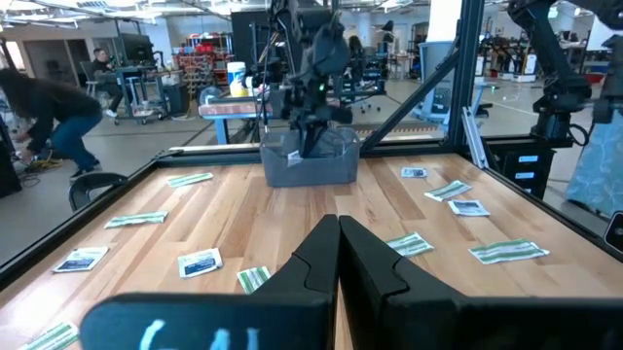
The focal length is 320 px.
I'd like the distance from the camera to point column 495, row 125. Use a full sentence.
Answer:
As far as I can tell, point column 495, row 125 is 9.9 feet from the camera.
Measure point column 495, row 125 to point column 582, row 180, straight line. Use a full sentence.
Answer:
The straight-line distance between point column 495, row 125 and point column 582, row 180 is 3.5 feet.
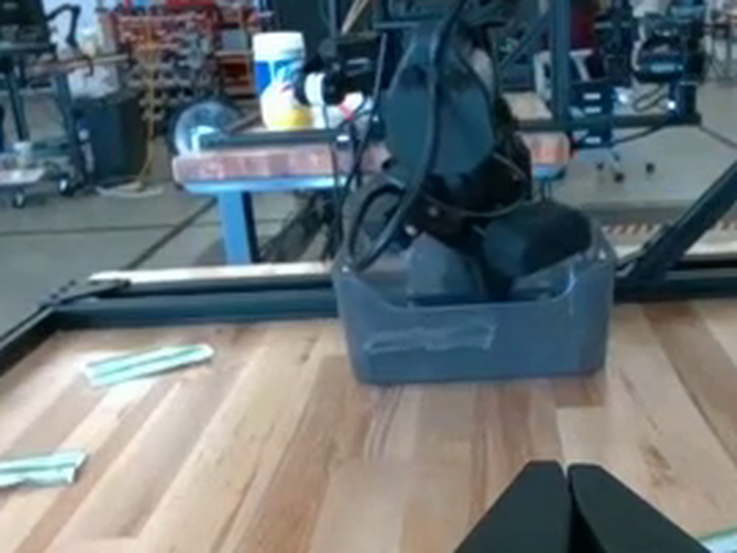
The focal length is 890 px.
I'd like the distance from the camera to point column 42, row 370. Use a full sentence.
Answer:
As far as I can tell, point column 42, row 370 is 2.4 feet from the camera.
Measure point column 6, row 272 to point column 571, row 412, straight line. Use a full sentence.
Answer:
The straight-line distance between point column 6, row 272 and point column 571, row 412 is 12.5 feet.
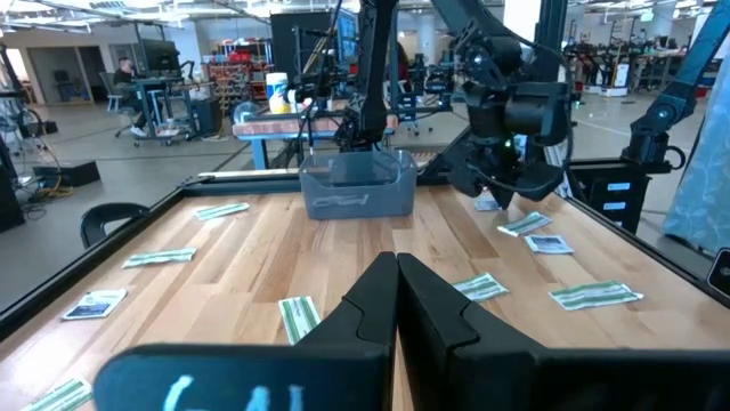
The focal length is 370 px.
I'd like the distance from the camera to point column 128, row 58. Use a full sentence.
Answer:
As far as I can tell, point column 128, row 58 is 14.0 feet from the camera.
Measure point column 19, row 262 to point column 63, row 215, straight line. Use a full sentence.
Answer:
The straight-line distance between point column 19, row 262 and point column 63, row 215 is 2.6 feet.
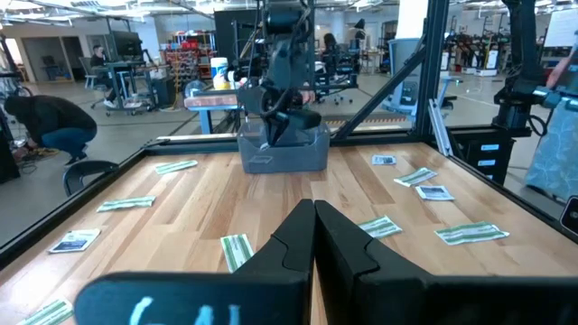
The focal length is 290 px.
I'd like the distance from the camera to point column 493, row 173. Use a full sentence.
Answer:
As far as I can tell, point column 493, row 173 is 2.7 feet from the camera.
Measure point column 72, row 51 to point column 480, row 245, straight line. Use a full sentence.
Answer:
The straight-line distance between point column 72, row 51 and point column 480, row 245 is 18.4 feet.
